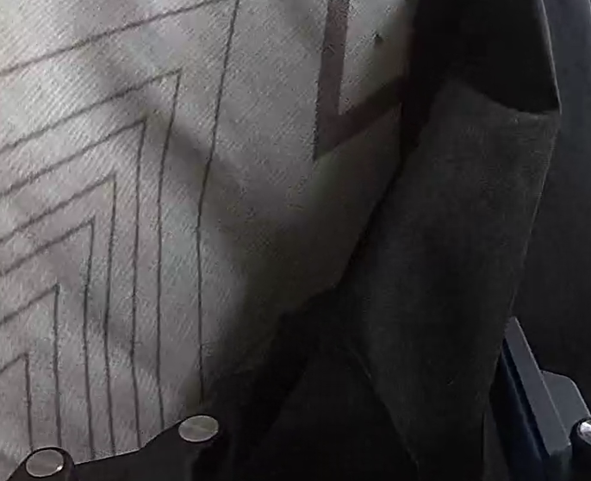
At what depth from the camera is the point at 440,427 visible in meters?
0.090

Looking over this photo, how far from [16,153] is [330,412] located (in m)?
0.069

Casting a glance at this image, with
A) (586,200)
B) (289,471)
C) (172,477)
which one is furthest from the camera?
(586,200)

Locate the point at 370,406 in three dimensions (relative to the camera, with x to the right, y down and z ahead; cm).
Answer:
(1.2, 2.9, 8.9)

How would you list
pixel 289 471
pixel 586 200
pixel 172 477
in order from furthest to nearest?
1. pixel 586 200
2. pixel 289 471
3. pixel 172 477

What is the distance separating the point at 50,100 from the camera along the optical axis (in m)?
0.083

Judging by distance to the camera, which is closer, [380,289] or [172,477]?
[172,477]

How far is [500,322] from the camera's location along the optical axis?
0.313ft

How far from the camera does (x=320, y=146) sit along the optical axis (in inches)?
4.78

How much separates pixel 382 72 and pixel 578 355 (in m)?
0.103

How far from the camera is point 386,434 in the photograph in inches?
3.50

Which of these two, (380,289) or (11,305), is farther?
(380,289)

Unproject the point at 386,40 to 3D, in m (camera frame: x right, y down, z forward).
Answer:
(0.024, -0.055, 0.137)

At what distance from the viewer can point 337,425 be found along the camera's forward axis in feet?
0.296

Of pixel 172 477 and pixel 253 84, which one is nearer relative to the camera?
pixel 172 477

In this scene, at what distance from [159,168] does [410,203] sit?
0.164 feet

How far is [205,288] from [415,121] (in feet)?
0.234

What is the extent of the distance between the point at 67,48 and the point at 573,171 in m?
0.144

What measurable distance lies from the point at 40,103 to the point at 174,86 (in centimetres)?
2.8

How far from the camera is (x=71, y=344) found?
0.084m

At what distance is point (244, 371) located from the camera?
0.105 meters

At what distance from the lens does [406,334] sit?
0.095m

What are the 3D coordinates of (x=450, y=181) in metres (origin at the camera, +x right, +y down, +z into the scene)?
(0.032, -0.012, 0.107)
